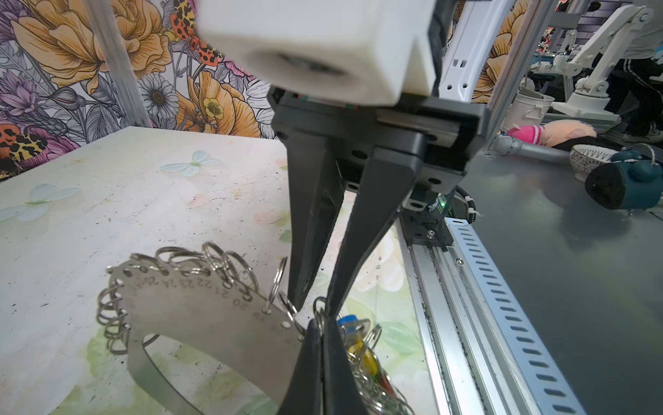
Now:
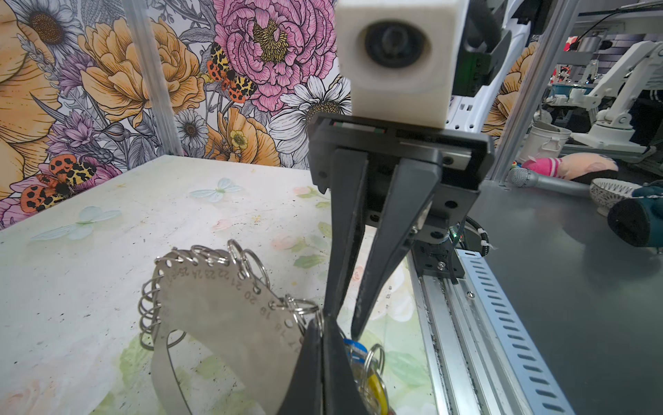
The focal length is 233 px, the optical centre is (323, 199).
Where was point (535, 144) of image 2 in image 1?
[519, 112]
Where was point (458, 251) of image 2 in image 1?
[446, 219]
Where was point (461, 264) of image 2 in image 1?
[450, 232]
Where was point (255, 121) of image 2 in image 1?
[231, 87]
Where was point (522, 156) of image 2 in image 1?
[506, 125]
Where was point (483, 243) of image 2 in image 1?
[470, 210]
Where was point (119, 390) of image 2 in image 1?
[87, 383]
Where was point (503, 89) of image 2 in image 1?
[493, 52]
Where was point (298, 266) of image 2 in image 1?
[284, 241]
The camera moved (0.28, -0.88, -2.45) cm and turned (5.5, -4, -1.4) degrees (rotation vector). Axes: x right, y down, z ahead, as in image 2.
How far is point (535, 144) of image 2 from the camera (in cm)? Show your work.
Same point in image 1: (519, 112)
Lens distortion: small
Corrected for the turn = (519, 112) rotated by (-5.5, 4, 1.4) degrees = (544, 137)
Shift in x = 544 − 535 = 9 px, too small to triangulate
Depth ≈ 69.2 cm
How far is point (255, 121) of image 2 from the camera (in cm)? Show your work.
Same point in image 1: (231, 87)
Lens distortion: small, but non-square pixels can throw off triangulation
Depth ≈ 72.4 cm
